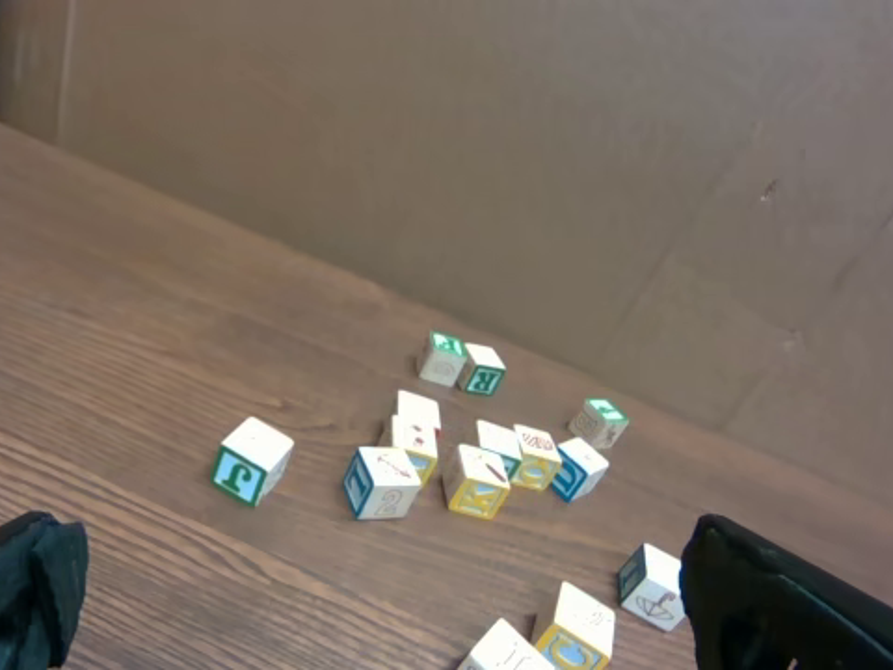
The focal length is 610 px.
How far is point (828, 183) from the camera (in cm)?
50.8
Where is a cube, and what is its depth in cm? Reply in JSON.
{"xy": [257, 447], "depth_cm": 31.5}
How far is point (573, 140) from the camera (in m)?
0.543
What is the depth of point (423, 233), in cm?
61.6
